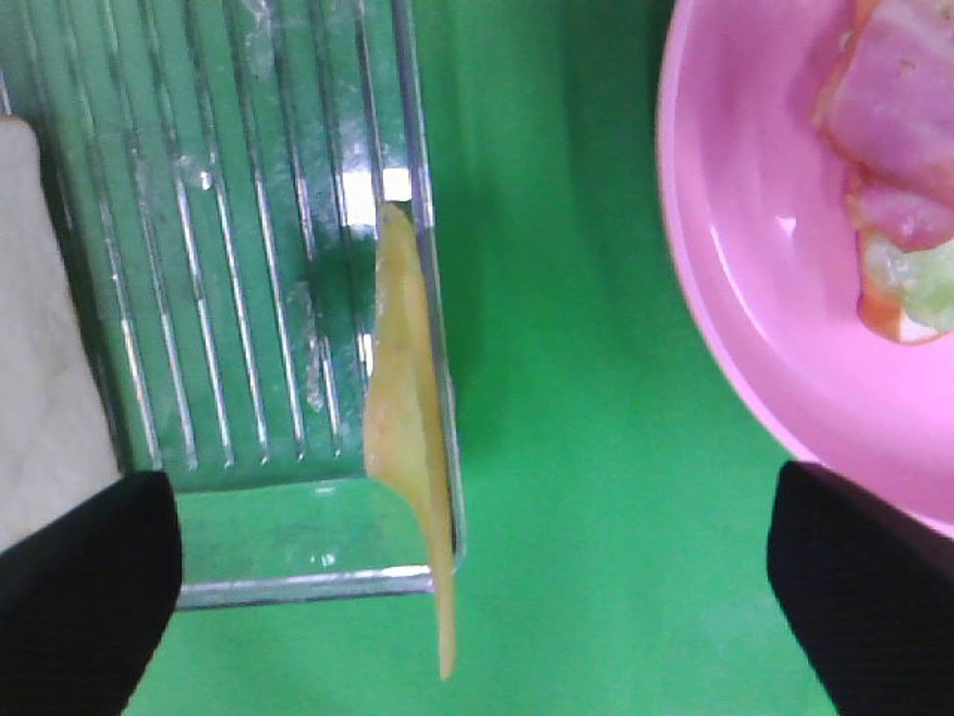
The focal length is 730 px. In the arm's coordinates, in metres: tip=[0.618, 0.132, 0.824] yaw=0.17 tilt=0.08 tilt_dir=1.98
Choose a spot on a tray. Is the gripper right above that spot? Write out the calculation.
Tray: pixel (225, 297)
Going straight down, the gripper lands at: (475, 343)
Gap right in the image: about -0.071 m
Gap up in the image: about 0.011 m
Image right, in the arm's axes = (cos(yaw), sin(yaw)) = (cos(0.17), sin(0.17)) = (0.986, 0.169)
Image up, in the arm's axes = (-sin(yaw), cos(yaw)) = (-0.169, 0.986)
Move = gap right * image right + gap up * image up = -0.071 * (0.986, 0.169) + 0.011 * (-0.169, 0.986) = (-0.072, -0.001) m
Goal = tip + move = (0.618, 0.132) + (-0.072, -0.001) = (0.546, 0.131) m
Length of the move = sqrt((-0.072)^2 + (-0.001)^2) = 0.072 m
Lined up (within 0.02 m)? 0.072 >= 0.02, so no
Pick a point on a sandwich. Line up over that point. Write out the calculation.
Sandwich: pixel (893, 196)
Going straight down, the gripper lands at: (475, 343)
Gap right in the image: about 0.095 m
Gap up in the image: about 0.047 m
Image right, in the arm's axes = (cos(yaw), sin(yaw)) = (cos(0.17), sin(0.17)) = (0.986, 0.169)
Image up, in the arm's axes = (-sin(yaw), cos(yaw)) = (-0.169, 0.986)
Move = gap right * image right + gap up * image up = 0.095 * (0.986, 0.169) + 0.047 * (-0.169, 0.986) = (0.086, 0.062) m
Goal = tip + move = (0.618, 0.132) + (0.086, 0.062) = (0.704, 0.194) m
Length of the move = sqrt(0.086^2 + 0.062^2) = 0.106 m
Lined up to begin with (within 0.02 m)? 0.106 >= 0.02, so no
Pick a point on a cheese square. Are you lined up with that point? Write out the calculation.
Cheese square: pixel (407, 402)
Going straight down, the gripper lands at: (475, 343)
Gap right in the image: about -0.018 m
Gap up in the image: about -0.009 m
Image right, in the arm's axes = (cos(yaw), sin(yaw)) = (cos(0.17), sin(0.17)) = (0.986, 0.169)
Image up, in the arm's axes = (-sin(yaw), cos(yaw)) = (-0.169, 0.986)
Move = gap right * image right + gap up * image up = -0.018 * (0.986, 0.169) + (-0.009) * (-0.169, 0.986) = (-0.016, -0.012) m
Goal = tip + move = (0.618, 0.132) + (-0.016, -0.012) = (0.602, 0.120) m
Length of the move = sqrt((-0.016)^2 + (-0.012)^2) = 0.02000 m
Lined up (within 0.02 m)? 0.02000 >= 0.02, so no
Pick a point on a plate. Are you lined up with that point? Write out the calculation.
Plate: pixel (747, 269)
Going straight down, the gripper lands at: (475, 343)
Gap right in the image: about 0.072 m
Gap up in the image: about 0.025 m
Image right, in the arm's axes = (cos(yaw), sin(yaw)) = (cos(0.17), sin(0.17)) = (0.986, 0.169)
Image up, in the arm's axes = (-sin(yaw), cos(yaw)) = (-0.169, 0.986)
Move = gap right * image right + gap up * image up = 0.072 * (0.986, 0.169) + 0.025 * (-0.169, 0.986) = (0.067, 0.037) m
Goal = tip + move = (0.618, 0.132) + (0.067, 0.037) = (0.685, 0.169) m
Length of the move = sqrt(0.067^2 + 0.037^2) = 0.077 m
Lined up (within 0.02 m)? 0.077 >= 0.02, so no
